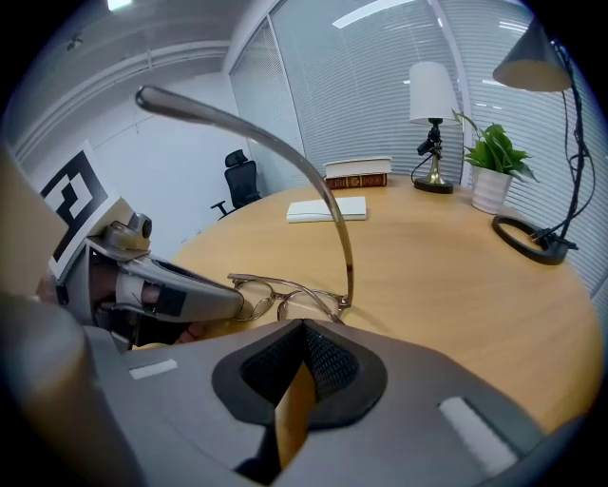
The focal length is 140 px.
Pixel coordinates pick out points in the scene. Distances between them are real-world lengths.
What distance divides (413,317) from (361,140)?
950mm

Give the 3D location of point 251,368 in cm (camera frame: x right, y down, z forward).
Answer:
(-2.4, 5.6, 5.1)

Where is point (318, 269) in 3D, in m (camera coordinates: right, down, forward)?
(0.018, 0.029, 0.172)

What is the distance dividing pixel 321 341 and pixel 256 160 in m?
2.23

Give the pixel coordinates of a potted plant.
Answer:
(489, 157)

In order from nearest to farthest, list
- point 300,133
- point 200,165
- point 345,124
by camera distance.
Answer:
point 345,124 → point 300,133 → point 200,165

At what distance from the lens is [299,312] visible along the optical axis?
0.13 m

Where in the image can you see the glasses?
[276,282]

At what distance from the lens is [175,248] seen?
1658mm

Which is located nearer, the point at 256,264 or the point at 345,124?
the point at 256,264

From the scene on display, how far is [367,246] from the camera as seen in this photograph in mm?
188

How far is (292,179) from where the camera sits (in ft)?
4.64

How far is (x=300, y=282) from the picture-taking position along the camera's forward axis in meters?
0.16

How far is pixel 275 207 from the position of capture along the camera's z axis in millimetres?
446

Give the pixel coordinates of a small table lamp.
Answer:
[432, 104]

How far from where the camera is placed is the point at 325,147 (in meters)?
0.92

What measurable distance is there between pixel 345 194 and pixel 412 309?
1.256 feet

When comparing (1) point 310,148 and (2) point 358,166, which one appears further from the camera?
(1) point 310,148

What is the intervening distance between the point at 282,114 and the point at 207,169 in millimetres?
1313

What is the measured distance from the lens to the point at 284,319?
0.13 m
